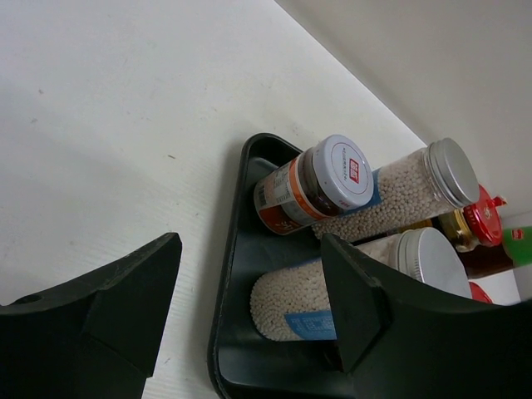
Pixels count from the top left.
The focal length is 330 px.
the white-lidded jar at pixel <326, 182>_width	2.2in
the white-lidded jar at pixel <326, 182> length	4.1in
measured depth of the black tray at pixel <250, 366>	9.9in
